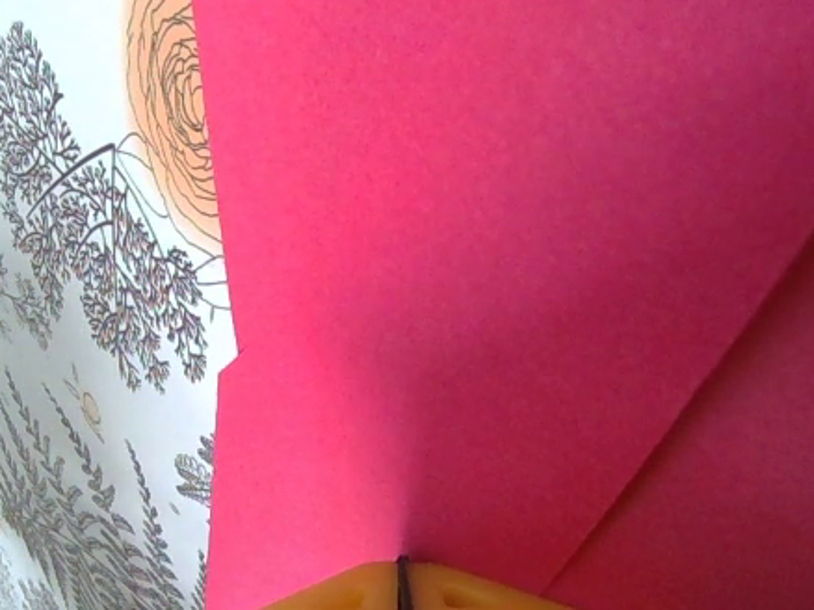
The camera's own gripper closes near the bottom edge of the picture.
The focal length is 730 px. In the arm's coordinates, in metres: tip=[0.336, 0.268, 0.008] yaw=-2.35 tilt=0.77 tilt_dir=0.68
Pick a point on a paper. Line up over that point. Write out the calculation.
Paper: pixel (545, 224)
Spot straight below the gripper: (412, 590)
Offset right in the image ≈ 0.019 m
Offset up in the image ≈ 0.051 m
Image right, in the arm's axes = (cos(yaw), sin(yaw)) = (cos(-2.35), sin(-2.35)) = (-0.703, -0.711)
Image up, in the arm's axes = (-sin(yaw), cos(yaw)) = (0.711, -0.703)
Move = offset right * image right + offset up * image up = 0.019 * (-0.703, -0.711) + 0.051 * (0.711, -0.703) = (0.023, -0.049) m
Target = tip + move = (0.336, 0.268) + (0.023, -0.049) = (0.359, 0.219) m
Length of the move = sqrt(0.023^2 + (-0.049)^2) = 0.054 m
Lined up already (within 0.02 m)? 0.054 >= 0.02, so no
